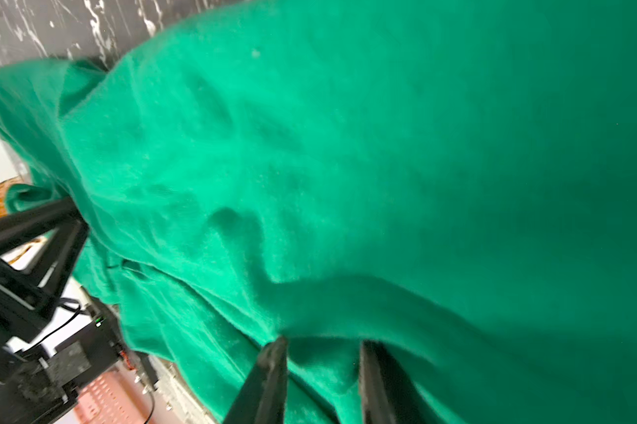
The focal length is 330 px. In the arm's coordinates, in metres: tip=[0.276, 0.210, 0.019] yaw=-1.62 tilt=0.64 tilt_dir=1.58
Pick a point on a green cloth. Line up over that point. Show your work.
Green cloth: at (602, 5)
Where the gripper would land: (336, 346)
Offset right in the image ≈ 0.036 m
Offset up in the image ≈ 0.087 m
Image right, in the arm's axes = (cos(yaw), sin(yaw)) = (cos(-1.62), sin(-1.62)) = (-0.049, -0.999)
Image up, in the arm's axes = (-sin(yaw), cos(yaw)) = (0.999, -0.049)
Move = offset right × image right + offset up × image up = 0.036 × (-0.049, -0.999) + 0.087 × (0.999, -0.049) = (0.085, -0.040) m
Goal = tip + move = (0.276, 0.210) + (0.085, -0.040) = (0.361, 0.170) m
Distance to move = √(0.085² + (-0.040)²) = 0.094 m
Lined up before the move (within 0.02 m)? 0.094 ≥ 0.02, so no
